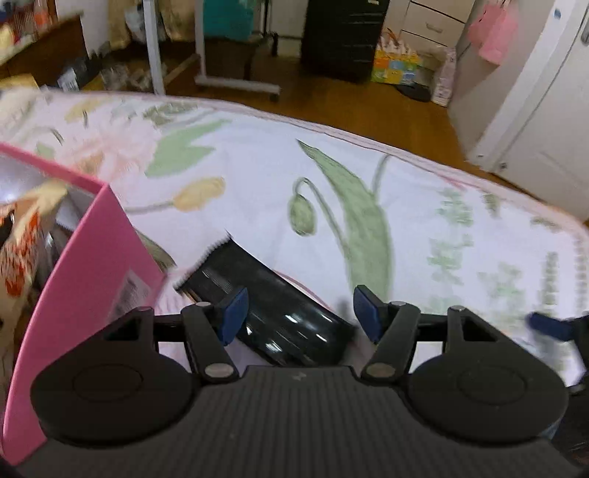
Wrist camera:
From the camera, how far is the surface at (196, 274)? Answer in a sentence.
The range from the camera to the surface at (196, 274) is 17.9 cm.
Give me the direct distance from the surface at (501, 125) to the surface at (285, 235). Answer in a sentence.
Measured point to point, the surface at (501, 125) and the surface at (285, 235) are 110.1 cm apart.
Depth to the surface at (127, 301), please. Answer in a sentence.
The camera sees the surface at (127, 301) at a depth of 13.5 cm.
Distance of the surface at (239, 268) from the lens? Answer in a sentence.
Along the camera's viewing axis, the surface at (239, 268) is 18.4 cm out.
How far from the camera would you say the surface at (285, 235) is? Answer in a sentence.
The surface at (285, 235) is at a depth of 21.5 cm.
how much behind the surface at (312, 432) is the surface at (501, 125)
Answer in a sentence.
Compared with the surface at (312, 432), the surface at (501, 125) is farther from the lens by 77.6 cm.
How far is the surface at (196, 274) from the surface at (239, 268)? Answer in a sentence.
The distance of the surface at (196, 274) from the surface at (239, 268) is about 3.1 cm.
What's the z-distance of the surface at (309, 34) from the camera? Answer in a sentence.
In this image, the depth of the surface at (309, 34) is roughly 103.7 cm.
